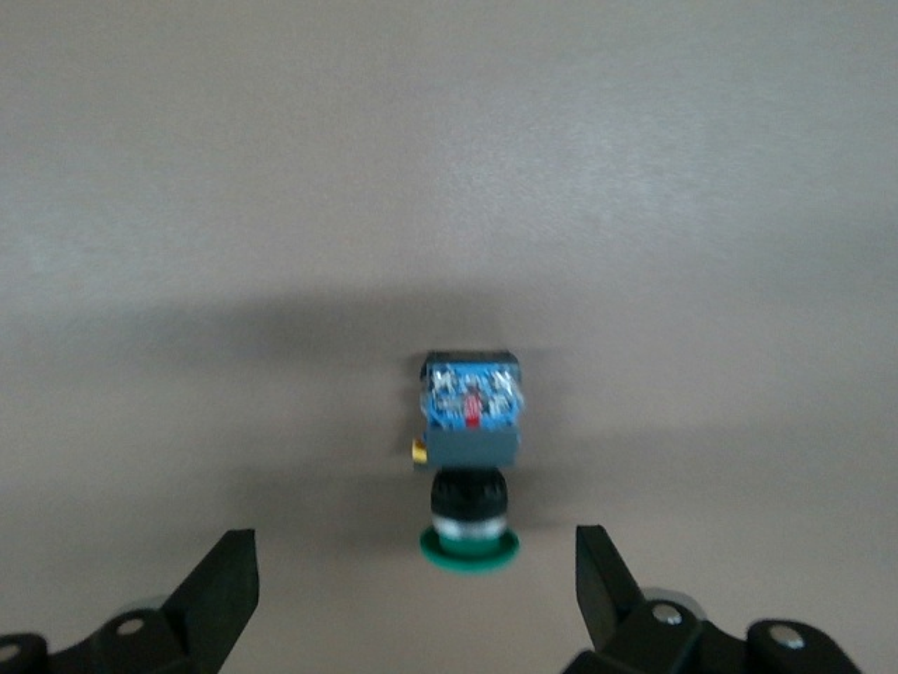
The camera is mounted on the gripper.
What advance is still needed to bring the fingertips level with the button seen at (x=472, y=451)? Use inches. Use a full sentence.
Measured along the approach axis, the fingertips are short of the button seen at (x=472, y=451) by 1.0in.
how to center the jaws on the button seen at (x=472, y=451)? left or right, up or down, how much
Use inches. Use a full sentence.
To center the button seen at (x=472, y=451) on the tool axis, the gripper moves 0.7in to the right and 0.7in up.
